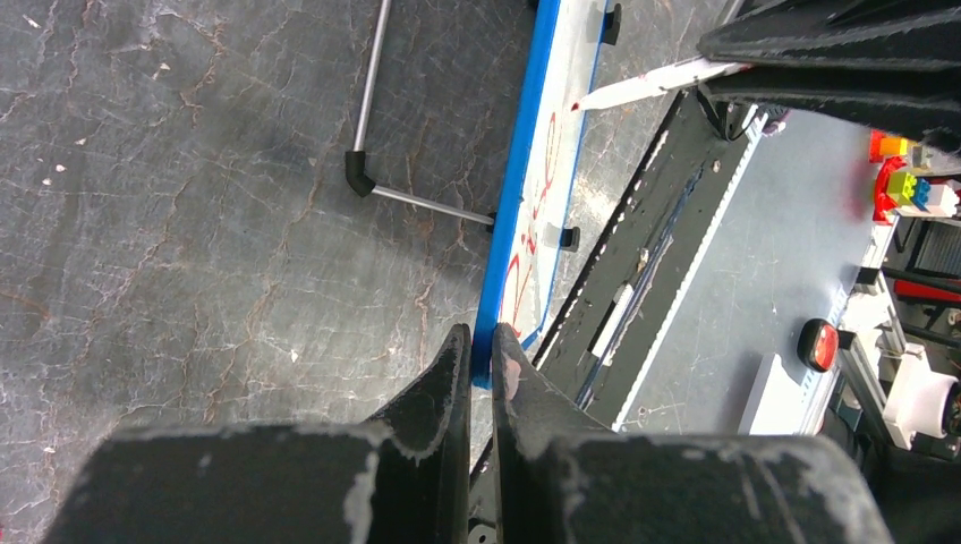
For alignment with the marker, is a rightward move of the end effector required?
Yes.
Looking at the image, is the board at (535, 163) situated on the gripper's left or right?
Right.
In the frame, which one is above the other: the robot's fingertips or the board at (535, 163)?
The board at (535, 163).
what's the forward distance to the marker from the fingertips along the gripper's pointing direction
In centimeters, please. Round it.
9 cm.
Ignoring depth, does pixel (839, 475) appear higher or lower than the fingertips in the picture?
Lower.
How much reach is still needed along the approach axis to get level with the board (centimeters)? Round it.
4 cm.
